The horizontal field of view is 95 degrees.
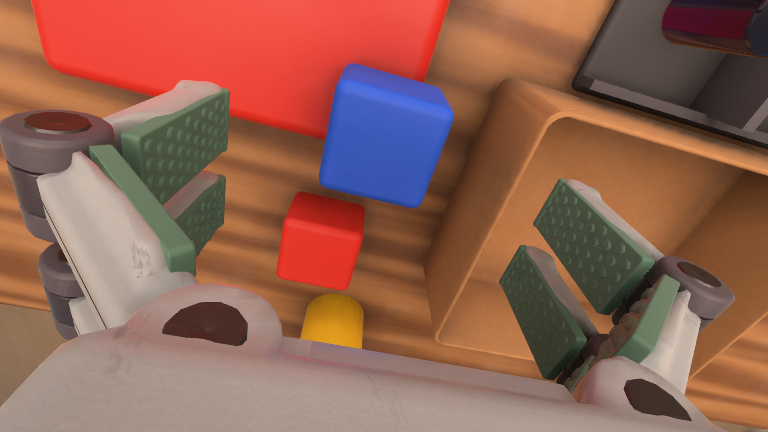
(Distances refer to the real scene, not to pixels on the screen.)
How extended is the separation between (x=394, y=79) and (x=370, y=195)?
64mm

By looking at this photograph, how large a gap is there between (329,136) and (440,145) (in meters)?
0.06

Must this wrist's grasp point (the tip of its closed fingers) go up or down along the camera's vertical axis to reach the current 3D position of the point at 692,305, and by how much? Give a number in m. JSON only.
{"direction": "down", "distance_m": 0.026}

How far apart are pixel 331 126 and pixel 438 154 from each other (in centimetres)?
5.6

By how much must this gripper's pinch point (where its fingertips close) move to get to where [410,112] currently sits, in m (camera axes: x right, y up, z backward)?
(0.012, 0.044, -0.040)

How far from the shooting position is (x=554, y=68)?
247 mm

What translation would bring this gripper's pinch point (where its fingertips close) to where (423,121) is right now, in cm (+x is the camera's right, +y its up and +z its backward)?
(1.8, 4.0, -4.2)

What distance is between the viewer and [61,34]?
0.20 metres

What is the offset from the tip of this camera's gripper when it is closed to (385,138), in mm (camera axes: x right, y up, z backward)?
(0, 33, -47)

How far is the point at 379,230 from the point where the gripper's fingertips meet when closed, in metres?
0.19

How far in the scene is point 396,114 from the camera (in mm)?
169

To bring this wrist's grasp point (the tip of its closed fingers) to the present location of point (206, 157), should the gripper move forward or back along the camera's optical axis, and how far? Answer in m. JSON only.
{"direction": "back", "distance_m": 0.027}

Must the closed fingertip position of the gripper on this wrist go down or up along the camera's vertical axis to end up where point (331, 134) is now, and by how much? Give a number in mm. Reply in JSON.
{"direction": "up", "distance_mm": 35}

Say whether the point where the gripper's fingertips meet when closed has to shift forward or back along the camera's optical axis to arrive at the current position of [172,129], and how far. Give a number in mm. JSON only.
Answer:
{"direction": "back", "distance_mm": 49}

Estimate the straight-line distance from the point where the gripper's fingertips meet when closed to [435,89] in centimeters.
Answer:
9.8

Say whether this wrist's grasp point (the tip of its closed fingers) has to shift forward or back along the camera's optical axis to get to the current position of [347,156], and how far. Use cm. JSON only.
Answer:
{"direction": "forward", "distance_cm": 5.2}

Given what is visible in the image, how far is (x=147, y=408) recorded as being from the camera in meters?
0.03

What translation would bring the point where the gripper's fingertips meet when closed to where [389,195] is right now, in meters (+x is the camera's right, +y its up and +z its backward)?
(0.002, 0.006, -0.064)

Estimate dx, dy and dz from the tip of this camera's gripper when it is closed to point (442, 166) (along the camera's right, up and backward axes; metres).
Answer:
(0.046, 0.034, -0.156)

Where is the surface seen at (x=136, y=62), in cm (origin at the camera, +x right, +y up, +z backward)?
(-14.2, 8.8, -20.3)
